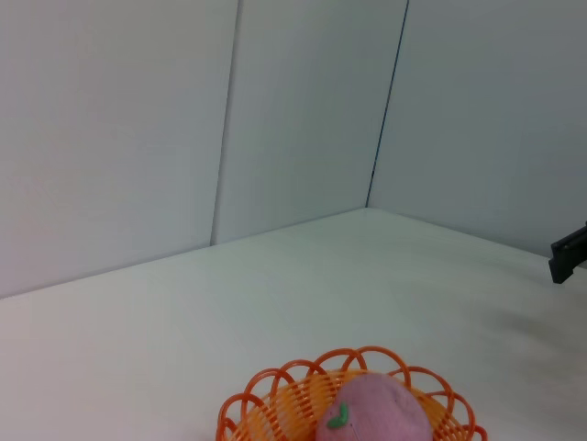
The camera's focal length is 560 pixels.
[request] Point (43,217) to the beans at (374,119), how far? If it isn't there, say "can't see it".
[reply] can't see it
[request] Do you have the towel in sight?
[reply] No.
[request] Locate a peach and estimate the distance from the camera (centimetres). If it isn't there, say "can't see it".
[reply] (376,414), 29.6 centimeters
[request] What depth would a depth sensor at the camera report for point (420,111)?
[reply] 91.2 centimeters.
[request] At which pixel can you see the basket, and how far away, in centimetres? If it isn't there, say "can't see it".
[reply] (276,390), 32.5 centimeters
